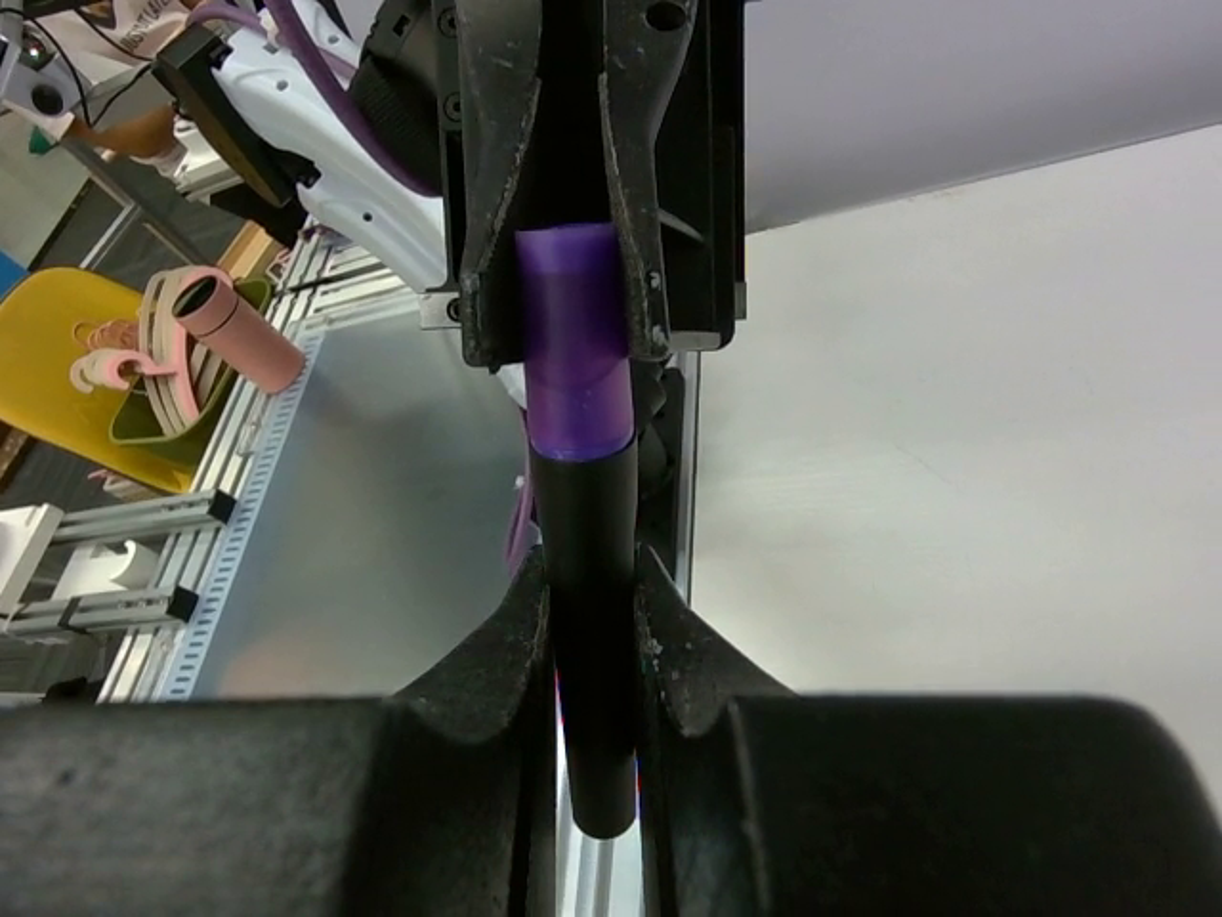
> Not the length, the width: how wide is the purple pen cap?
1.4 centimeters
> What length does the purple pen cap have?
3.0 centimeters
